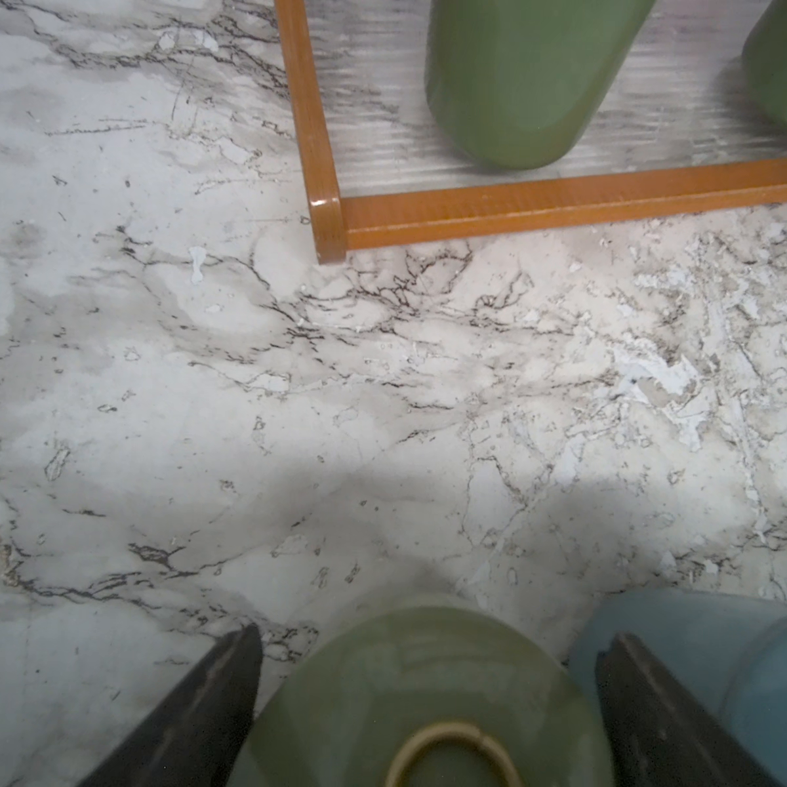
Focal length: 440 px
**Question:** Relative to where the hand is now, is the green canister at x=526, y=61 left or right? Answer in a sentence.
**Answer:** To line up with the green canister at x=526, y=61, the gripper must shift right.

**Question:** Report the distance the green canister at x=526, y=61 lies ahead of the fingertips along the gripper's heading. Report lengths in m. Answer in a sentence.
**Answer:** Counting only the direction the gripper points, the green canister at x=526, y=61 is ahead of the jaw tips by 0.112 m.

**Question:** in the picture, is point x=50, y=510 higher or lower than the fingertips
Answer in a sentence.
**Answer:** Point x=50, y=510 is higher in the picture.

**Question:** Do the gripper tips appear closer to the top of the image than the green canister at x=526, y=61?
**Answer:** No.

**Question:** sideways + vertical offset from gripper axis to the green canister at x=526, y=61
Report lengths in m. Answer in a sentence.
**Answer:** To line the gripper up with the green canister at x=526, y=61 in its own frame, it should move 0.034 m right and 0.115 m up.

